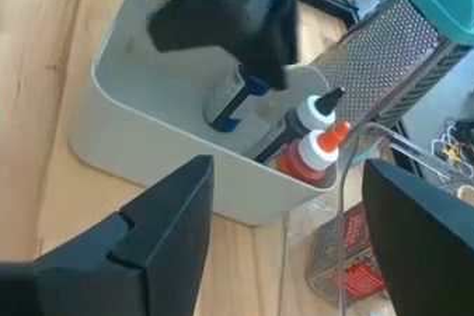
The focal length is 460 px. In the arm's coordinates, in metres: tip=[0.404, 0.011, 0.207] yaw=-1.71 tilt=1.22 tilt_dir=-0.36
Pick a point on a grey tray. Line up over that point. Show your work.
Grey tray: at (146, 142)
Going straight down, the gripper lands: below the image
Offset right in the image ≈ 0.003 m
Offset up in the image ≈ 0.129 m
Image right, in the arm's axes = (cos(yaw), sin(yaw)) = (cos(-1.71), sin(-1.71)) = (-0.139, -0.990)
Image up, in the arm's axes = (-sin(yaw), cos(yaw)) = (0.990, -0.139)
Move = offset right × image right + offset up × image up = 0.003 × (-0.139, -0.990) + 0.129 × (0.990, -0.139) = (0.127, -0.021) m
Target = tip + move = (0.404, 0.011) + (0.127, -0.021) = (0.531, -0.010) m
Length of the move = √(0.127² + (-0.021)²) = 0.129 m
Lined up before moving (within 0.02 m)? 0.129 ≥ 0.02, so no
